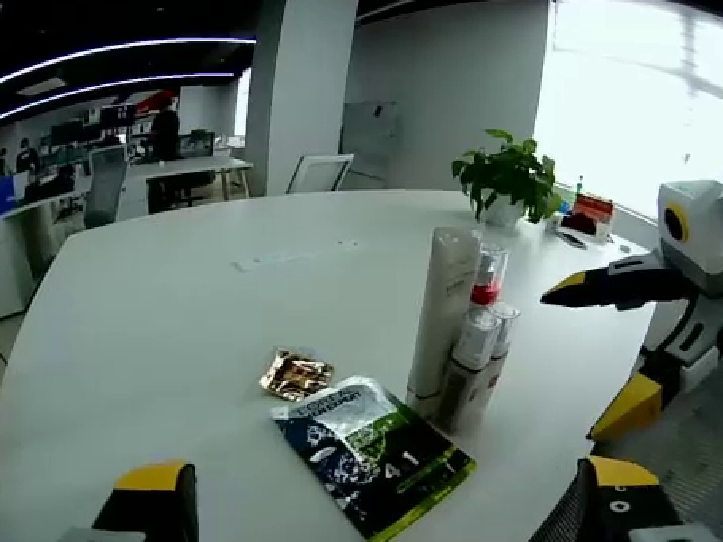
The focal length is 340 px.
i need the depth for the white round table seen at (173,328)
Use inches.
15.2 inches.
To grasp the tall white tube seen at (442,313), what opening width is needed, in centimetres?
3.3 centimetres.
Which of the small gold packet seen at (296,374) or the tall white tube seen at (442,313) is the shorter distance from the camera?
The tall white tube.
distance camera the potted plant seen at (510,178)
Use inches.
37.8 inches.
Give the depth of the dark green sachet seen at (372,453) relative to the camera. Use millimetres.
270 millimetres.
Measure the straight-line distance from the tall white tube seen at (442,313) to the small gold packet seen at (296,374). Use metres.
0.179 metres.
